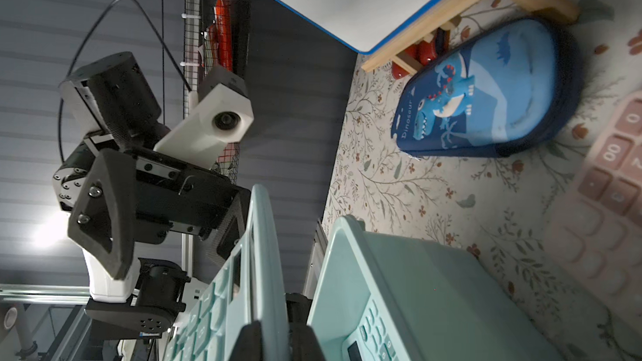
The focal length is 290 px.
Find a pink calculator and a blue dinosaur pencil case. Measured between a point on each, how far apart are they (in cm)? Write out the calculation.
Pink calculator: pixel (629, 232), depth ~ 18.0 cm
Blue dinosaur pencil case: pixel (492, 99), depth ~ 26.1 cm
Difference in the image plane ~ 9.8 cm
Depth difference = 26.1 - 18.0 = 8.1 cm
Distance = sqrt(difference in the image plane**2 + depth difference**2) = sqrt(9.8**2 + 8.1**2) = 12.7 cm
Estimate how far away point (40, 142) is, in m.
0.692
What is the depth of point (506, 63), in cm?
24.6
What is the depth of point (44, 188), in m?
0.736
